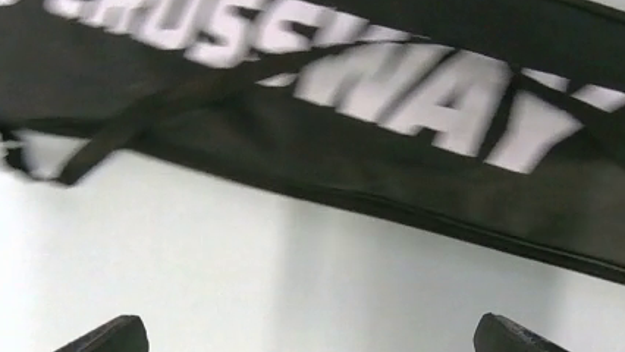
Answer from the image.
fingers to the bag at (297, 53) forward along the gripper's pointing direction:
21.2 centimetres.
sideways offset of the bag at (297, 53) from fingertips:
0.6 centimetres to the left.
